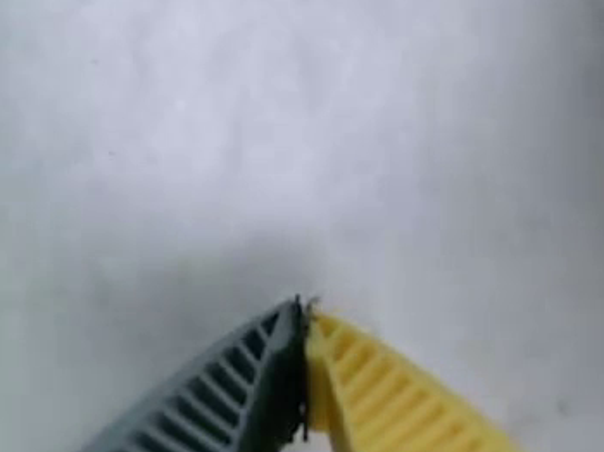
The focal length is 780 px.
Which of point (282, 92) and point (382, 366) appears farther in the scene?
point (282, 92)

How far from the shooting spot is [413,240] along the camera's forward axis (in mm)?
132

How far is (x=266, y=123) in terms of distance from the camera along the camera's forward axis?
0.444ft

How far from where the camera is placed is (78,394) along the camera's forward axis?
13.7cm

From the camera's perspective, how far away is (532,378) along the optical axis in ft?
0.425

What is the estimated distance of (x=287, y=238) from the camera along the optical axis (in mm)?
134

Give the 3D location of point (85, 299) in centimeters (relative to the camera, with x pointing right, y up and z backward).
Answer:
(-3.7, -1.2, -13.7)

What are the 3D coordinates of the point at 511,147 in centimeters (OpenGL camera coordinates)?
(3.6, 1.3, -13.1)

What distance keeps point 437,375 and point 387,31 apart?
0.194 ft

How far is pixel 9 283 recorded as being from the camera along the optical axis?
0.139 m

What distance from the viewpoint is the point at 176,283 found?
13.6cm

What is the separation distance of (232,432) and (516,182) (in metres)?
0.064

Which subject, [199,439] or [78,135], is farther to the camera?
[78,135]

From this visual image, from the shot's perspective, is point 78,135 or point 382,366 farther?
point 78,135

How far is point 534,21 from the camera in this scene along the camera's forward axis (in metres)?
0.131

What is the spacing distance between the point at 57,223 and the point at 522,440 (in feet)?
0.285

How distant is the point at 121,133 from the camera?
0.138 metres

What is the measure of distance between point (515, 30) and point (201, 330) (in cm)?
7.4

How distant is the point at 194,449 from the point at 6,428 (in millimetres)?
55

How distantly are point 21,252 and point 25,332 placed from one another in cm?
1.4

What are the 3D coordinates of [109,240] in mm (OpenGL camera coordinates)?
(-33, -2, -137)
